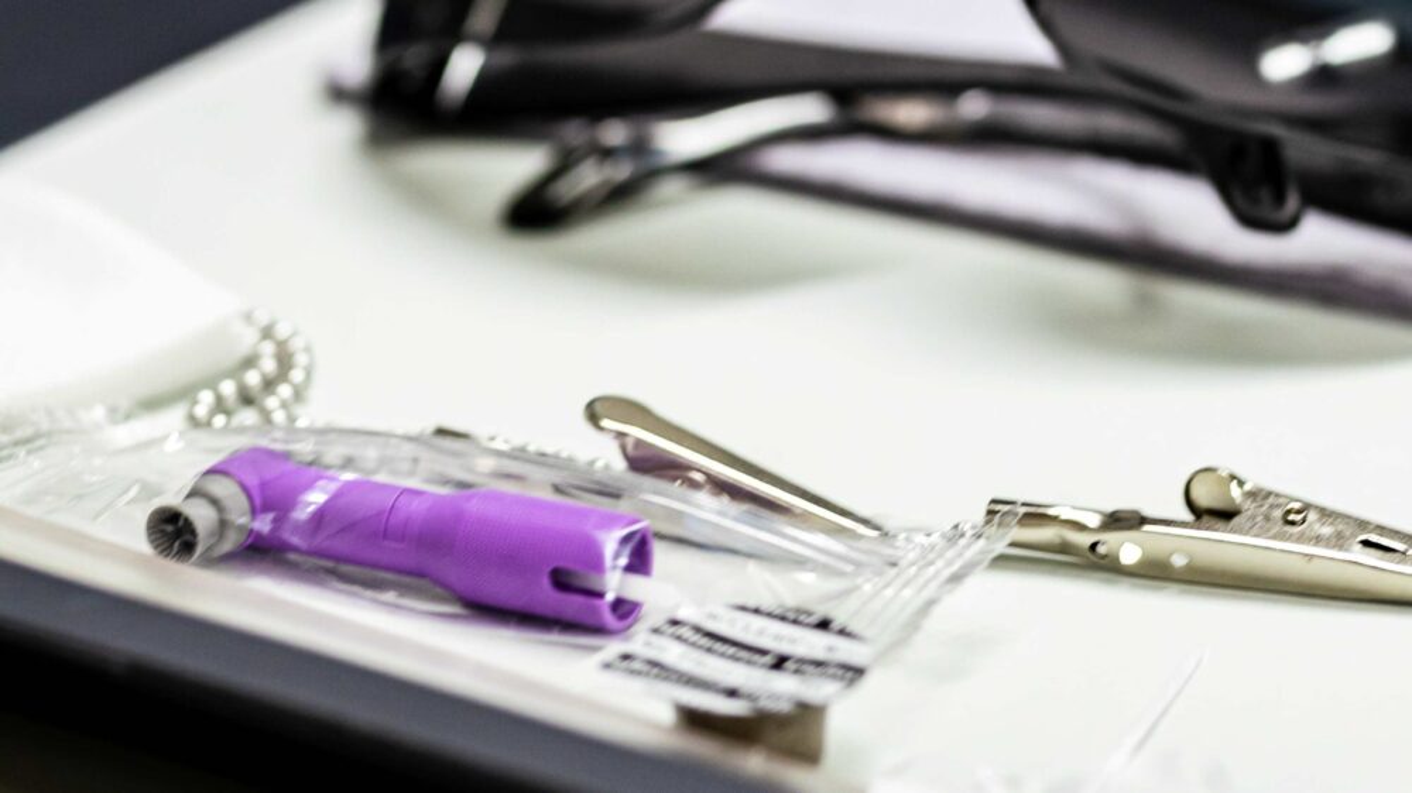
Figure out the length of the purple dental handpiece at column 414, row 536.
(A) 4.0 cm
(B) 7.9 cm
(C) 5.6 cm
A
